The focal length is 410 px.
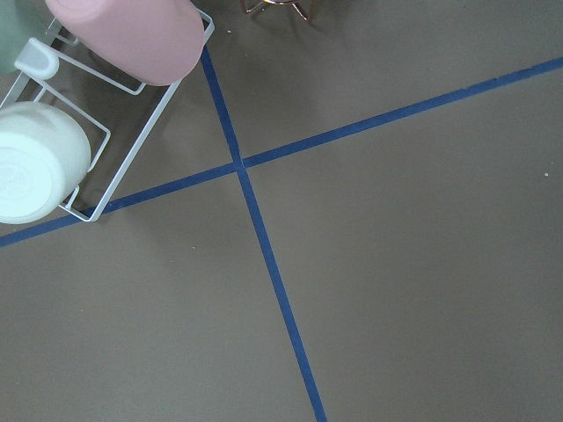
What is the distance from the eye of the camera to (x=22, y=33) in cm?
30.5

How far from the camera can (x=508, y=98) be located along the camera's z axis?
399mm

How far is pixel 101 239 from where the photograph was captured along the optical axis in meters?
0.398

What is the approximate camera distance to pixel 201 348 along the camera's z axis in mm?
401

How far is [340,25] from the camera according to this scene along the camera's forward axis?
397 mm

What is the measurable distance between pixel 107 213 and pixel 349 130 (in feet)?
0.816

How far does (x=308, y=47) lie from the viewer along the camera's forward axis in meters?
0.397

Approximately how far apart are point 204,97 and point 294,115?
0.291 ft

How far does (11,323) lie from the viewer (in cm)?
39.9

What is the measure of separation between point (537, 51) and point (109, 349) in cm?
51.1

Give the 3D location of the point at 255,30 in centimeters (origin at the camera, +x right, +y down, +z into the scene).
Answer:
(-2.6, -17.8, 39.6)

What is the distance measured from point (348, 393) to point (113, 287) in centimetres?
25.2

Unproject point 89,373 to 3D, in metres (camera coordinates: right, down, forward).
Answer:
(-0.189, 0.157, 0.401)

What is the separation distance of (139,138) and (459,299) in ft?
1.143

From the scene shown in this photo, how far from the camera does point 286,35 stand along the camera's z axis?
1.302 ft

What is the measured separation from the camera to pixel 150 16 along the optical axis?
26.3cm

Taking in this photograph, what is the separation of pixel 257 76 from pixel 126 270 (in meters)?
0.228

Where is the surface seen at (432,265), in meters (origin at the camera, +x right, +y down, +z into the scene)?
(0.147, 0.051, 0.401)
